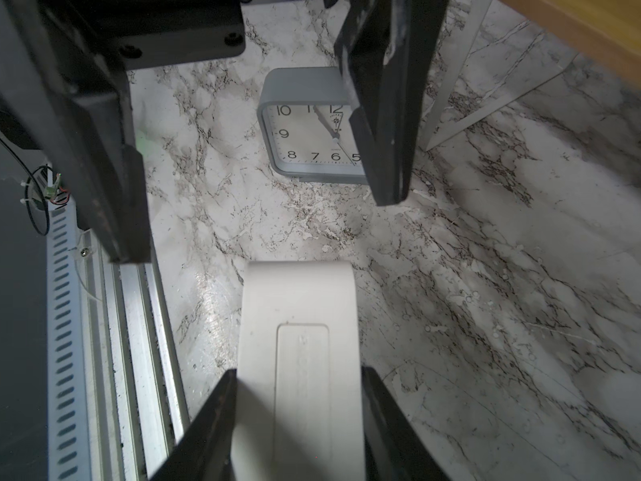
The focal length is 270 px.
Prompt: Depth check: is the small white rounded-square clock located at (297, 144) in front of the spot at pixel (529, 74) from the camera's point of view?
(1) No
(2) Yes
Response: 2

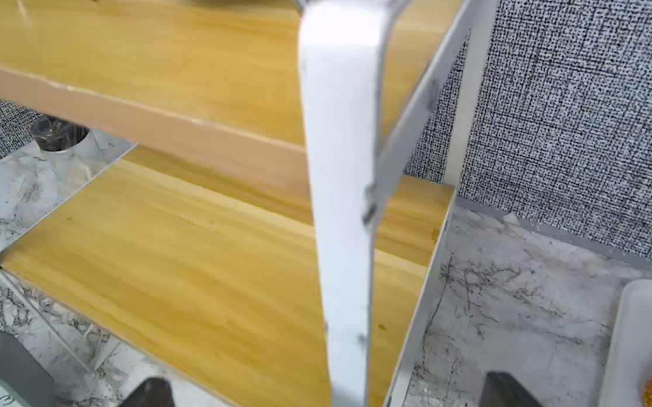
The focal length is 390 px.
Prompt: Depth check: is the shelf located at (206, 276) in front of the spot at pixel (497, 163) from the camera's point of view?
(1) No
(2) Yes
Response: 2

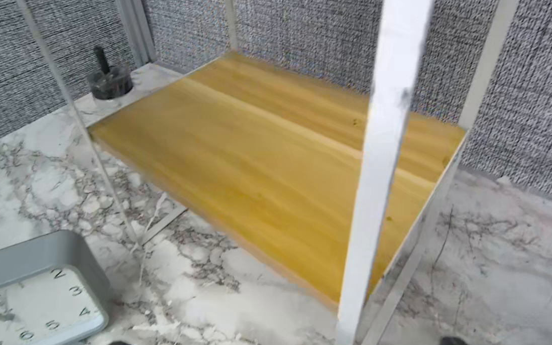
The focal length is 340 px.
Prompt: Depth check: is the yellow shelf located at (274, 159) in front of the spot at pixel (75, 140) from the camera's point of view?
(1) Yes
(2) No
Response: 1

